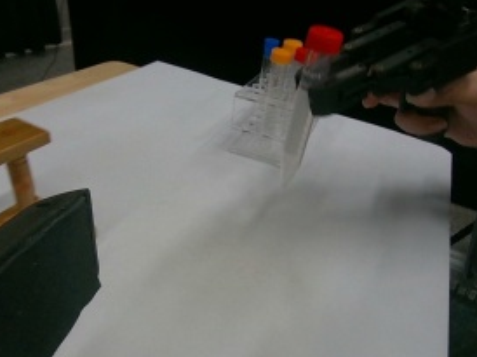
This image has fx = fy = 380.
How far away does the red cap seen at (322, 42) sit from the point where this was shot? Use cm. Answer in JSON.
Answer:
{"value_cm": 24.6}
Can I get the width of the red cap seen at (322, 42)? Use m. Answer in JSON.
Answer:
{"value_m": 0.022}
